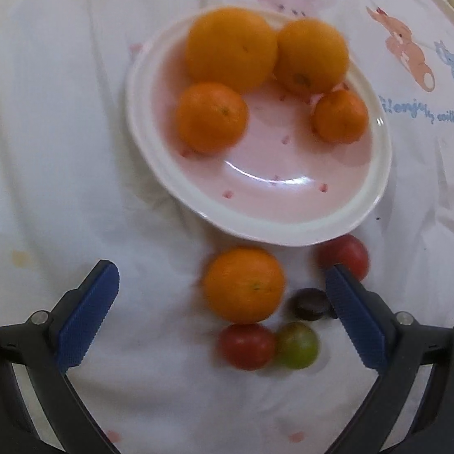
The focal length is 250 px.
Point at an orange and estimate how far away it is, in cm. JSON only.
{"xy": [244, 280], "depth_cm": 12.3}
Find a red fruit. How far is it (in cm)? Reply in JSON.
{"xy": [246, 345], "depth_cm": 12.2}
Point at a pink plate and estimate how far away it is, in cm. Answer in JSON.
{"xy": [285, 187], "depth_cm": 17.0}
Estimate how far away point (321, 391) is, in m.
0.13
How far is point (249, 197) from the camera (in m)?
0.16
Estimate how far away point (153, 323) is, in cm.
12.8
